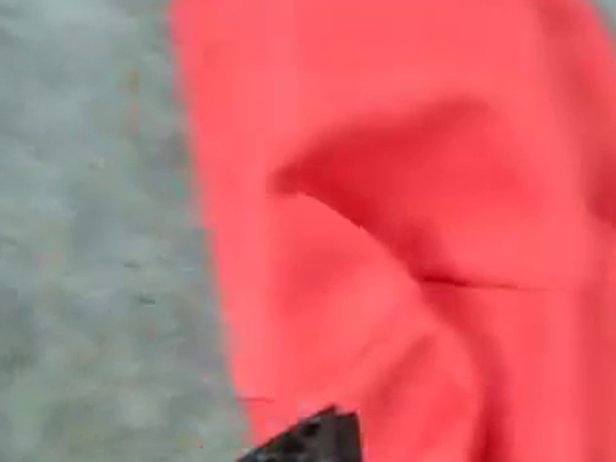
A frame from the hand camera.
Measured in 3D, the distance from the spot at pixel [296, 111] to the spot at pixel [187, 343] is 2.8 inches.
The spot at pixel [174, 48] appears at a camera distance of 9.5 inches.
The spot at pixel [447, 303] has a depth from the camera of 9.0 inches.
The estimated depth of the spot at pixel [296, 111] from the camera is 8.8 inches.
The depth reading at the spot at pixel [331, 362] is 9.0 inches.
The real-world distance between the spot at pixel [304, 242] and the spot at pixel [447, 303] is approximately 1.6 inches.
